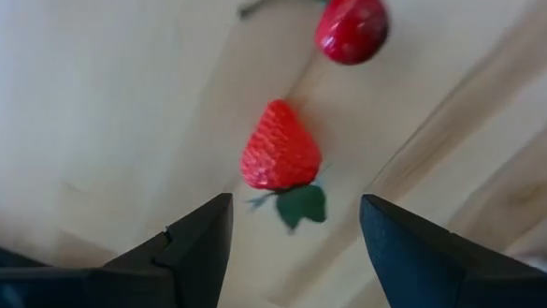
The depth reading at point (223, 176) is 14.5 centimeters.
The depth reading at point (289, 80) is 12.0 centimeters.
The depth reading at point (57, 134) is 13.7 centimeters.
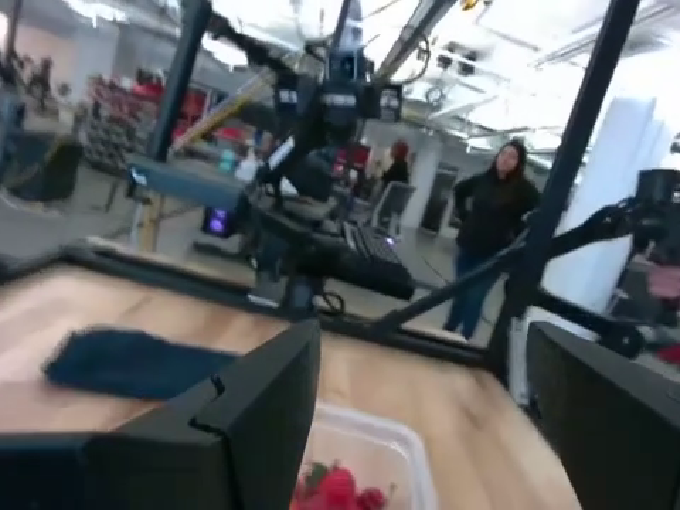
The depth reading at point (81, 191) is 415.3 centimeters.
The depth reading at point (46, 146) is 364.1 centimeters.
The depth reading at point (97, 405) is 42.4 centimeters.
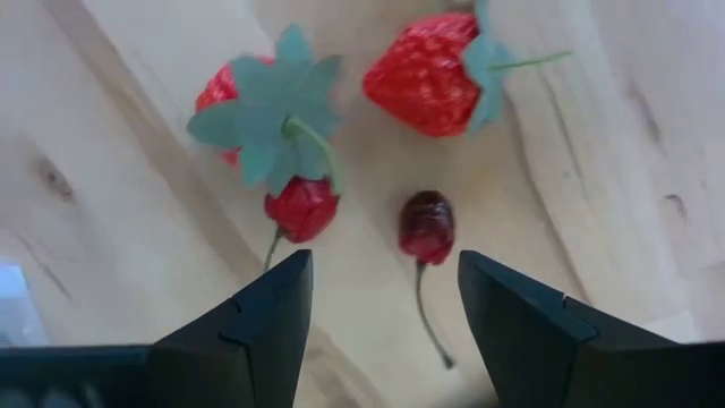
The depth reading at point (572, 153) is 12.1 centimeters.
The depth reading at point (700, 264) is 13.1 centimeters.
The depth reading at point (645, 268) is 13.2 centimeters.
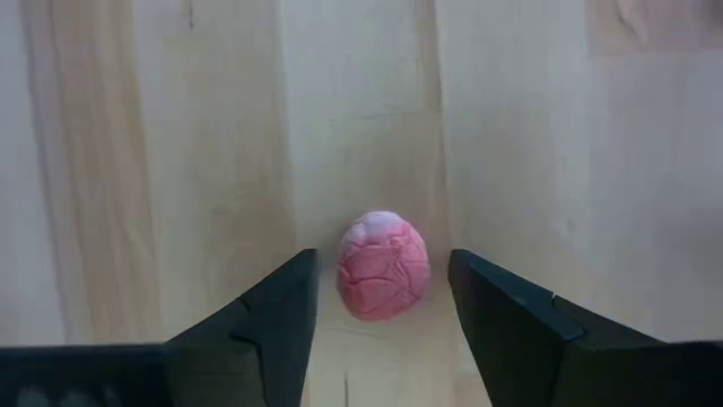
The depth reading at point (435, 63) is 11.0 centimeters.
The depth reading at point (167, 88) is 11.2 centimeters.
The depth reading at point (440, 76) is 11.0 centimeters.
